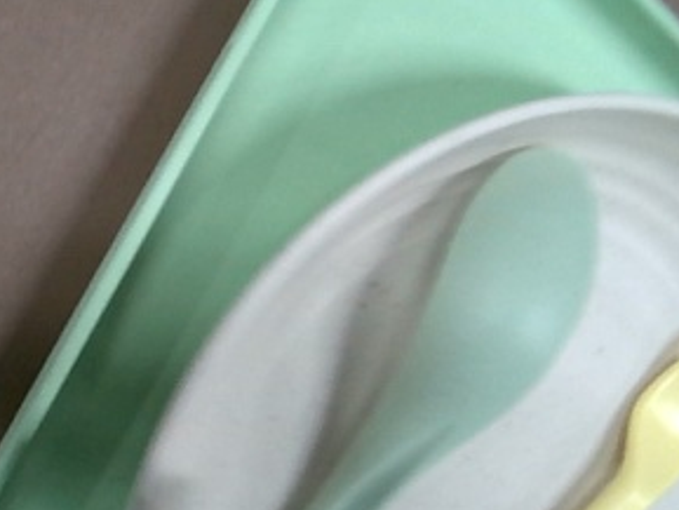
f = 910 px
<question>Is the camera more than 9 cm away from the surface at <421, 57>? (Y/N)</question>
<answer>Y</answer>
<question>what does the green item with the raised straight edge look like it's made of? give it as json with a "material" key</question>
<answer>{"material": "plastic"}</answer>
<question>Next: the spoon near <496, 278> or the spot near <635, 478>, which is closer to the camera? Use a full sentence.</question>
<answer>In this photo, of the spoon near <496, 278> and the spot near <635, 478>, the one closer to the camera is the spoon.</answer>
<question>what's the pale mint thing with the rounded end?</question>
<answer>a spoon</answer>
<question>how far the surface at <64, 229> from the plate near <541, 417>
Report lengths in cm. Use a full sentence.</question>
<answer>The straight-line distance between the surface at <64, 229> and the plate near <541, 417> is 11.6 cm.</answer>
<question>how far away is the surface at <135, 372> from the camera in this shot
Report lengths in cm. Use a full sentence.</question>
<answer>In camera coordinates, the surface at <135, 372> has a depth of 16.9 cm.</answer>
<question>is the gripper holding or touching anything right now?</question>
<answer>not that i can see, no gripper fingers are clearly in view.</answer>
